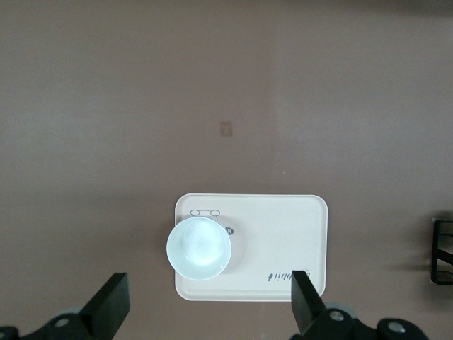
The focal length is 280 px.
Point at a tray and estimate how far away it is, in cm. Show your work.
Position in the image: (277, 231)
Edges: (250, 300), (251, 194)
Size in pixels = sqrt((251 - 250)^2 + (300 - 194)^2) = 106 px
Actual size: about 21.8 cm
Depth = focal length * actual size / size in pixels = 280 * 21.8 / 106 = 57.6 cm
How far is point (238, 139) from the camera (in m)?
0.548
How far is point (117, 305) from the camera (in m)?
0.135
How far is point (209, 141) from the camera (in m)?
0.548
